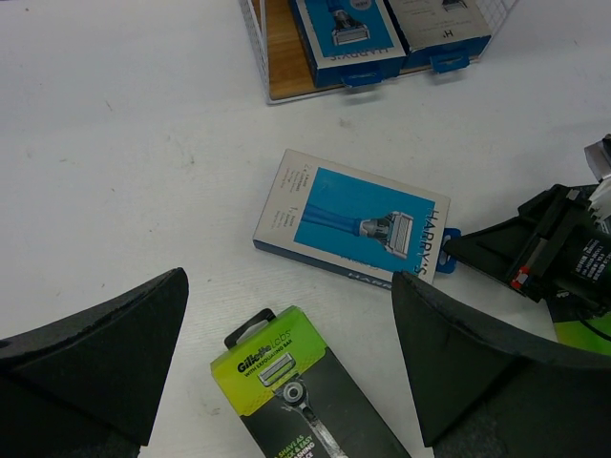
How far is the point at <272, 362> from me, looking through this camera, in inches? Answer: 13.1
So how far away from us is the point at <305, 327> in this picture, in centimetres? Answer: 34.3
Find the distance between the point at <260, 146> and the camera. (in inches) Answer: 18.0
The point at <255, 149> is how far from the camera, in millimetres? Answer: 457
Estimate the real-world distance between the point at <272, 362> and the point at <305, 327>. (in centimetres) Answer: 4.2
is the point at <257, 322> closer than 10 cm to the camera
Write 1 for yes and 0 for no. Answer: 0
